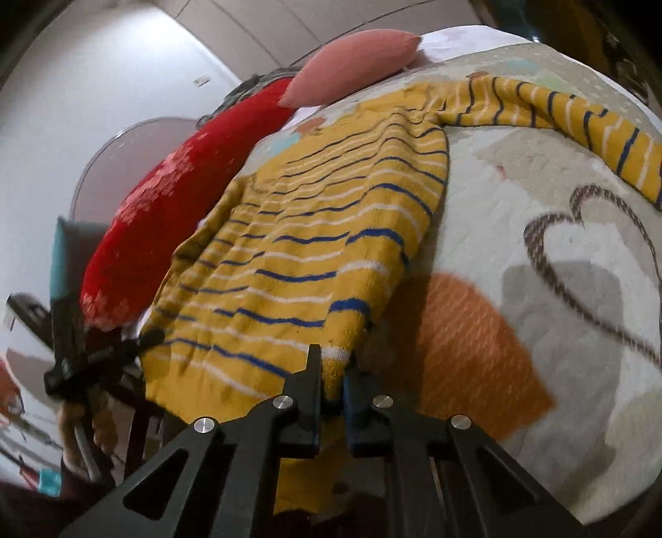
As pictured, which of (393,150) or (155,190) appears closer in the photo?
(393,150)

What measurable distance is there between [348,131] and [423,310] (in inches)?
13.15

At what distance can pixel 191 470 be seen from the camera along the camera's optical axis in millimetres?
48

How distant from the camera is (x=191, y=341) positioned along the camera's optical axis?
0.839 feet

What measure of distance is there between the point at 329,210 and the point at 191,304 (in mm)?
224

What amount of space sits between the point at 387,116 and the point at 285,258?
249 mm

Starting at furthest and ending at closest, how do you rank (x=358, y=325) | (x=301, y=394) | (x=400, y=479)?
(x=358, y=325) > (x=301, y=394) > (x=400, y=479)

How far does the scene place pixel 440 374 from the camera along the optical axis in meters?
0.12

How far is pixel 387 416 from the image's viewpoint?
0.07 metres

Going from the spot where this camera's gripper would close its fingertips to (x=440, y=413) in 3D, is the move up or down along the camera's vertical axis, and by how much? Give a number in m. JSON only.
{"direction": "down", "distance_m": 0.033}

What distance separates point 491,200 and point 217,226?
0.42 meters

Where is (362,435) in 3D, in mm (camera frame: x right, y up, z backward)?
(11, -48, -70)

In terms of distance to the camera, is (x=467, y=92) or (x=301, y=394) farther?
(x=467, y=92)

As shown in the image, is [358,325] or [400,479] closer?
[400,479]

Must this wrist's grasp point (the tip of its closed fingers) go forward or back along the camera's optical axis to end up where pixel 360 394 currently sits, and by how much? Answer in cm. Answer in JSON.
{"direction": "back", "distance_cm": 4.2}

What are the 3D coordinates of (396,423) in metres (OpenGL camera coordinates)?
(0.022, -0.044, -0.070)

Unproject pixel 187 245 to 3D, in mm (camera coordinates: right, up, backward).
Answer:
(-251, 72, -406)

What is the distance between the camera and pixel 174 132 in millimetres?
1288

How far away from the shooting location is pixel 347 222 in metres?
0.22

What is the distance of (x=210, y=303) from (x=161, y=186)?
472mm

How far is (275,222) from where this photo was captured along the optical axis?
1.040ft

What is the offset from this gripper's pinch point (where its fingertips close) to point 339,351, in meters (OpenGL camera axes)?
(0.005, 0.006, 0.015)

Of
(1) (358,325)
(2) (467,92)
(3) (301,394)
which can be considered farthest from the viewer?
(2) (467,92)

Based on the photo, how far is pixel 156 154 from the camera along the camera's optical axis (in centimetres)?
120.4

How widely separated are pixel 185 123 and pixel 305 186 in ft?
5.74

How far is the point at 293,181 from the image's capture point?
0.35 m

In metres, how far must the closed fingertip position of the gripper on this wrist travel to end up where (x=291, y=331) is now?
0.06
